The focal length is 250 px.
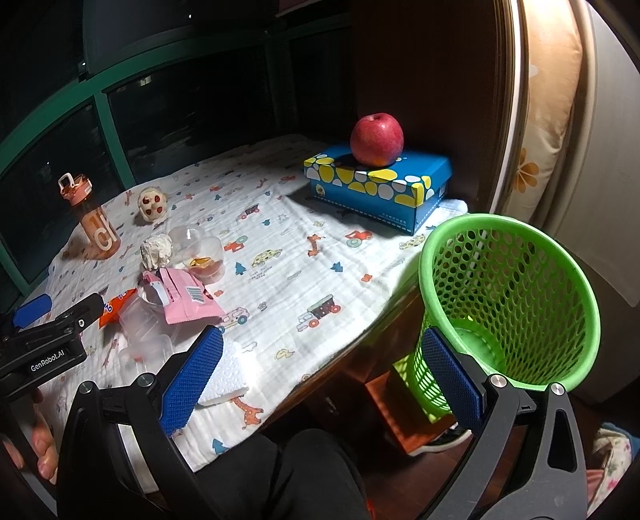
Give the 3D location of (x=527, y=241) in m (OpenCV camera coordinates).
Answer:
(0.312, -0.026, 0.278)

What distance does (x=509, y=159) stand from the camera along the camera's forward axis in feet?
1.68

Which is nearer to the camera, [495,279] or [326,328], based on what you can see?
[326,328]

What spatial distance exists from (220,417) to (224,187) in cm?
54.7

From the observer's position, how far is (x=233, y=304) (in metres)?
0.31

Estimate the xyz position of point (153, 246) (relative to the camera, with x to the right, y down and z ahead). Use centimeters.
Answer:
(-25.7, -1.8, 31.1)

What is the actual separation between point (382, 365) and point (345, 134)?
0.67 m

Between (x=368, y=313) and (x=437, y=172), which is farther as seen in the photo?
(x=437, y=172)

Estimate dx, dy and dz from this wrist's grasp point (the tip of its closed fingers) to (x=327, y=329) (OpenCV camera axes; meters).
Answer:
(0.004, 0.039, 0.126)

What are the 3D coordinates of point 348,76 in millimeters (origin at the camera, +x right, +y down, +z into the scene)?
(75, -521, 564)

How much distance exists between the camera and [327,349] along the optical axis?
0.23 meters

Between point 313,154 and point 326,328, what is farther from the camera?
point 313,154

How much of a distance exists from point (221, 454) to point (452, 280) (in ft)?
1.28

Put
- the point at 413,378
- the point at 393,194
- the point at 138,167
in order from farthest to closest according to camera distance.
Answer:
the point at 138,167
the point at 413,378
the point at 393,194

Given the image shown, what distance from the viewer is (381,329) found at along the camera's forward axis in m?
0.29

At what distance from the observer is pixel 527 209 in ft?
1.69

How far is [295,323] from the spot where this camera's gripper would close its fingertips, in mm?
151

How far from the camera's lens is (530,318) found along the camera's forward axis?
0.960 feet

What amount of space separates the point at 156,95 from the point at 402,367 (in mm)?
952

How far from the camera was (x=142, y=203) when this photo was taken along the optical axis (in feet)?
1.53

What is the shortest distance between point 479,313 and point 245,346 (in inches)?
16.12

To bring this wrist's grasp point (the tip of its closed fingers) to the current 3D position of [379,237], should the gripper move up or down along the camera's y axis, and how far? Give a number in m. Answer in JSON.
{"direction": "up", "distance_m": 0.068}

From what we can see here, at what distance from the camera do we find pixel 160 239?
32.2 centimetres

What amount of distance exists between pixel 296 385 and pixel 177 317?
5.76 inches

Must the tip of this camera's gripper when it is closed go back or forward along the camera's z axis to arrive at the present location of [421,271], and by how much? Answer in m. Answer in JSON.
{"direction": "forward", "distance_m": 0.107}

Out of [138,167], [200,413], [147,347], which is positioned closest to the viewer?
[200,413]

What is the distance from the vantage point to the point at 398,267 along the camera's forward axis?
11.87 inches
